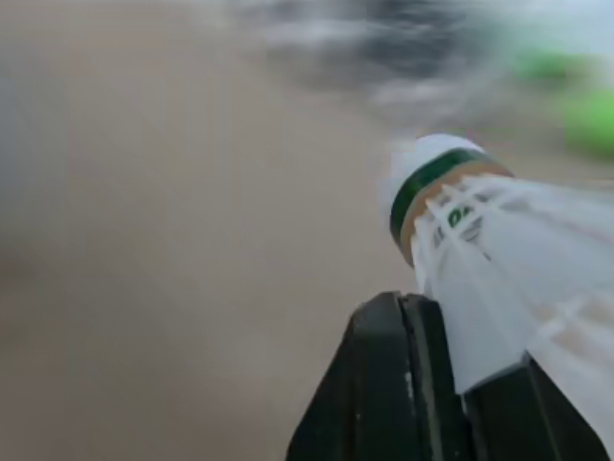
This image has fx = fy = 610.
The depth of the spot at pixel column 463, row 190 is 10.0 cm.
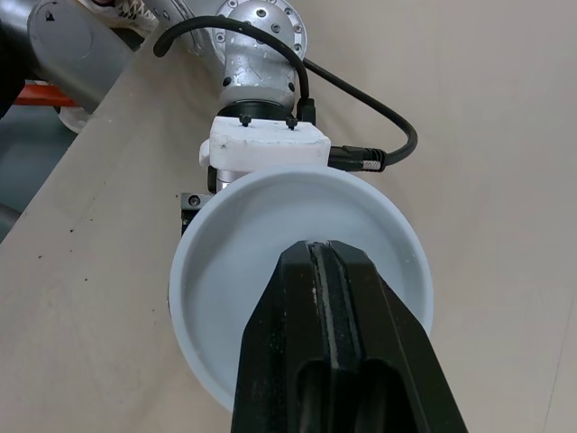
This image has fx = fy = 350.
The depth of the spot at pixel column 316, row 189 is 10.1 cm.
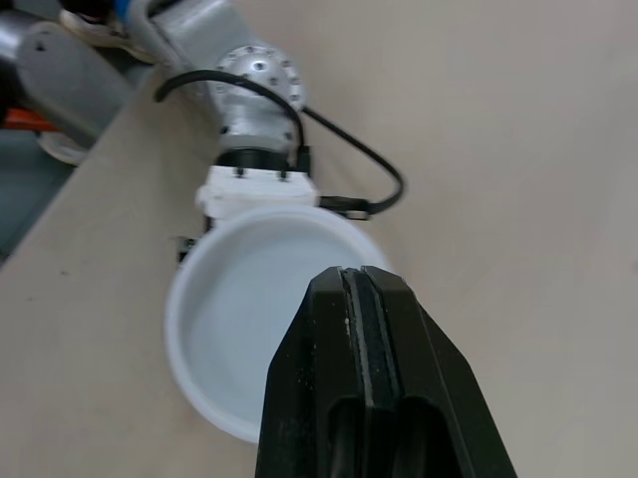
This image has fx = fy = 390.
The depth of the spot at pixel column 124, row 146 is 26.1 cm.
